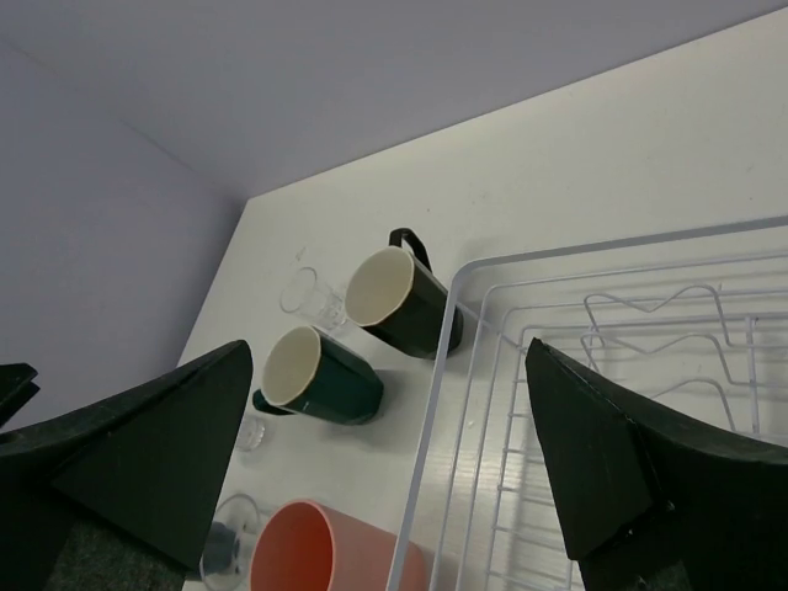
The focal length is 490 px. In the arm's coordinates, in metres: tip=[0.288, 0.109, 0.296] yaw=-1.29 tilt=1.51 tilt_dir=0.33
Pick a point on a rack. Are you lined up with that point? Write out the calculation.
Rack: at (677, 314)
Spot straight below the gripper: (646, 513)
Error right in the image ≈ 0.063 m
Error up in the image ≈ 0.141 m
Image right, in the arm's axes = (cos(yaw), sin(yaw)) = (cos(-1.29), sin(-1.29)) = (0.277, -0.961)
Image up, in the arm's axes = (-sin(yaw), cos(yaw)) = (0.961, 0.277)
Move = error right · image right + error up · image up = 0.063 · (0.277, -0.961) + 0.141 · (0.961, 0.277) = (0.153, -0.021) m
New position = tip + move = (0.288, 0.109) + (0.153, -0.021) = (0.441, 0.088) m
Distance to move = √(0.153² + (-0.021)²) = 0.154 m
Lined up (within 0.02 m)? 0.154 ≥ 0.02, so no
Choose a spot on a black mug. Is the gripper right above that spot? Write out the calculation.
Black mug: at (395, 298)
Spot straight below the gripper: (646, 513)
Error right in the image ≈ -0.134 m
Error up in the image ≈ 0.173 m
Image right, in the arm's axes = (cos(yaw), sin(yaw)) = (cos(-1.29), sin(-1.29)) = (0.277, -0.961)
Image up, in the arm's axes = (-sin(yaw), cos(yaw)) = (0.961, 0.277)
Move = error right · image right + error up · image up = -0.134 · (0.277, -0.961) + 0.173 · (0.961, 0.277) = (0.129, 0.177) m
New position = tip + move = (0.288, 0.109) + (0.129, 0.177) = (0.417, 0.286) m
Distance to move = √(0.129² + 0.177²) = 0.219 m
Lined up (within 0.02 m)? 0.219 ≥ 0.02, so no
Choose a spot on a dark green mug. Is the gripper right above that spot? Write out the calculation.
Dark green mug: at (313, 376)
Spot straight below the gripper: (646, 513)
Error right in the image ≈ -0.228 m
Error up in the image ≈ 0.125 m
Image right, in the arm's axes = (cos(yaw), sin(yaw)) = (cos(-1.29), sin(-1.29)) = (0.277, -0.961)
Image up, in the arm's axes = (-sin(yaw), cos(yaw)) = (0.961, 0.277)
Move = error right · image right + error up · image up = -0.228 · (0.277, -0.961) + 0.125 · (0.961, 0.277) = (0.057, 0.254) m
New position = tip + move = (0.288, 0.109) + (0.057, 0.254) = (0.345, 0.363) m
Distance to move = √(0.057² + 0.254²) = 0.260 m
Lined up (within 0.02 m)? 0.260 ≥ 0.02, so no
